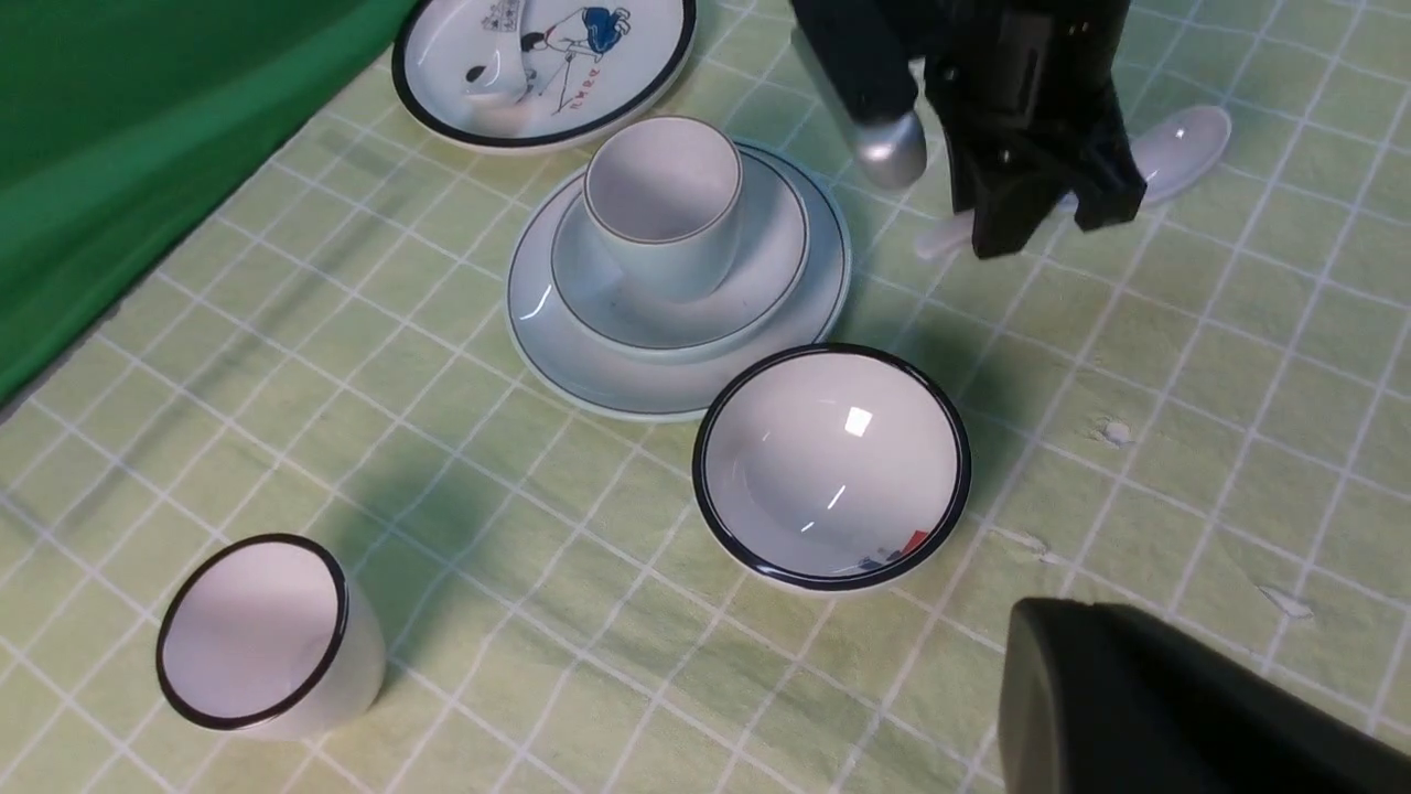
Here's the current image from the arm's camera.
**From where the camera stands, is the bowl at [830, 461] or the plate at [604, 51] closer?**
the bowl

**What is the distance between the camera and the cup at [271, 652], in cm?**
42cm

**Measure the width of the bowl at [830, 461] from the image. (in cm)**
11cm

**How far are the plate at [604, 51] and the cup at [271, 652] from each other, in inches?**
16in

